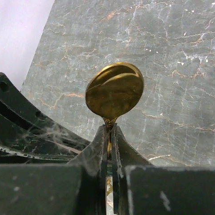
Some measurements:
Now find how far the point at x=74, y=159 is from the bowl @ x=115, y=91.
about 0.051m
How far is the bowl @ x=115, y=91 from me, looking through this camera?
about 0.118m
In terms of depth, which comes first from the camera: the point at x=74, y=159 or the point at x=13, y=60?
the point at x=74, y=159
How far is the point at x=89, y=123 from where the picture was taken?
about 0.370m
